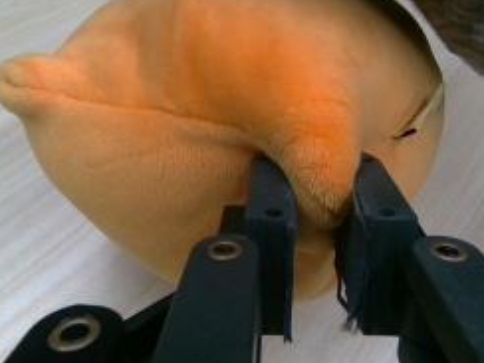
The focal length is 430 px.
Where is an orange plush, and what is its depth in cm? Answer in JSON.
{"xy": [252, 56], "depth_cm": 9.5}
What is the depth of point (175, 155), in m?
0.100
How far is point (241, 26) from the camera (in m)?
0.097
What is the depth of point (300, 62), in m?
0.094
